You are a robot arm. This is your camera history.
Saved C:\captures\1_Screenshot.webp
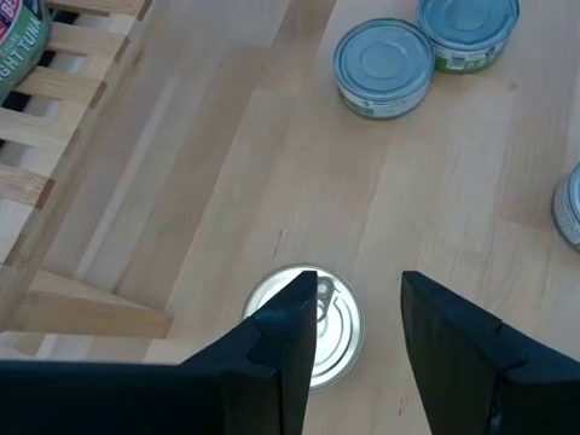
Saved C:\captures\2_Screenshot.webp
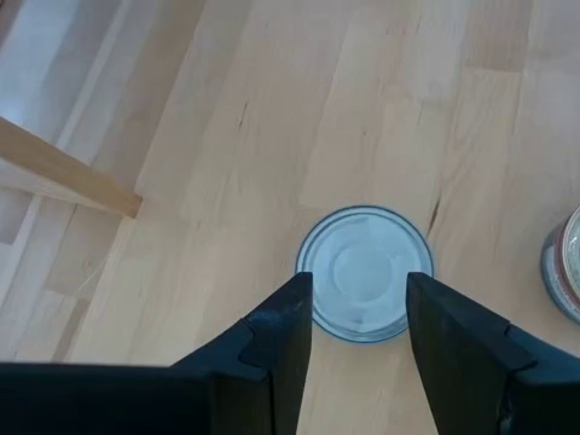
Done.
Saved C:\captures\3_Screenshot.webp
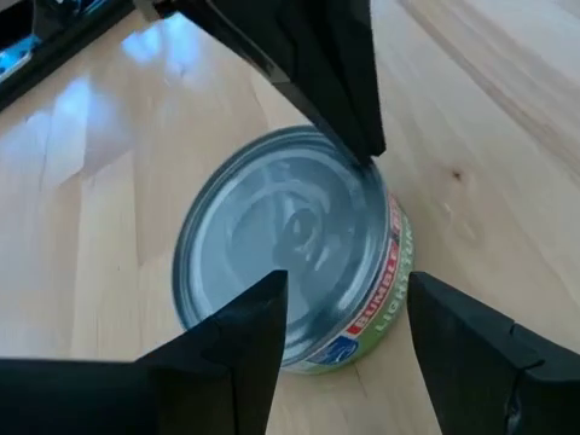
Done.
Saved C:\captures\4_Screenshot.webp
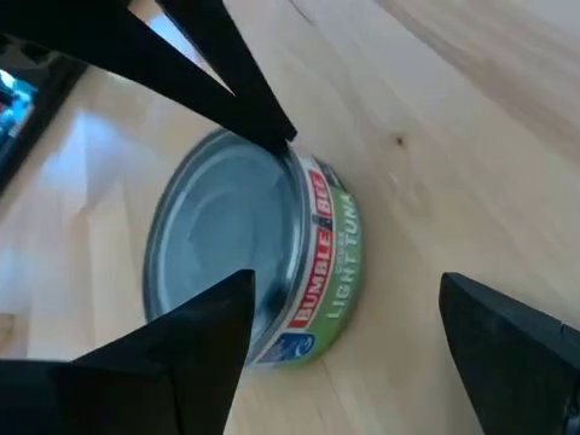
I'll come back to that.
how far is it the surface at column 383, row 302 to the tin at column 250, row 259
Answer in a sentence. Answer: Taking depth into account, the surface at column 383, row 302 and the tin at column 250, row 259 are 44 mm apart.
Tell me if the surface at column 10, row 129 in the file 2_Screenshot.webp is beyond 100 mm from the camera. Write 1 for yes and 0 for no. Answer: 1
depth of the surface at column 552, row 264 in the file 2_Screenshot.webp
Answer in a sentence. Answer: The camera sees the surface at column 552, row 264 in the file 2_Screenshot.webp at a depth of 218 mm.
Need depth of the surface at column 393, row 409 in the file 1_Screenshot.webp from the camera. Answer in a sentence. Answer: The picture puts the surface at column 393, row 409 in the file 1_Screenshot.webp at a depth of 272 mm.
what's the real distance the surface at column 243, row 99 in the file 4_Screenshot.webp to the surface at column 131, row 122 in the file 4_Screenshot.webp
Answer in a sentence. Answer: The straight-line distance between the surface at column 243, row 99 in the file 4_Screenshot.webp and the surface at column 131, row 122 in the file 4_Screenshot.webp is 220 mm.
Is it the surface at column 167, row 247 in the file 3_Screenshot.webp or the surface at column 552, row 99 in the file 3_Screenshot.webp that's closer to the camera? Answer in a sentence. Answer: Between the surface at column 167, row 247 in the file 3_Screenshot.webp and the surface at column 552, row 99 in the file 3_Screenshot.webp, the one closer to the camera is the surface at column 552, row 99 in the file 3_Screenshot.webp.
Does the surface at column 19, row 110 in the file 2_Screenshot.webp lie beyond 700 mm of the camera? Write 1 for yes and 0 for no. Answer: 0
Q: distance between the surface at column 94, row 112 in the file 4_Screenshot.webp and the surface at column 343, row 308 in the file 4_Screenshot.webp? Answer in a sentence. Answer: The real-world distance between the surface at column 94, row 112 in the file 4_Screenshot.webp and the surface at column 343, row 308 in the file 4_Screenshot.webp is approximately 326 mm.
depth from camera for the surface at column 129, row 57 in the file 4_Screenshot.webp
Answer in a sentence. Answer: The surface at column 129, row 57 in the file 4_Screenshot.webp lies at roughly 94 mm from the camera.
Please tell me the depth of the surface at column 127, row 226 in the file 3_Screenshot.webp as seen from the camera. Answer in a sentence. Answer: Relative to the camera, the surface at column 127, row 226 in the file 3_Screenshot.webp sits at a depth of 233 mm.
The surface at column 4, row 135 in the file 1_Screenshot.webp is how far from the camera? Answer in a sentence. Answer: The surface at column 4, row 135 in the file 1_Screenshot.webp sits 200 mm from the camera.
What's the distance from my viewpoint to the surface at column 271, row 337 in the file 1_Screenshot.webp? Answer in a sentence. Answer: The surface at column 271, row 337 in the file 1_Screenshot.webp appears at a camera distance of 67 mm.
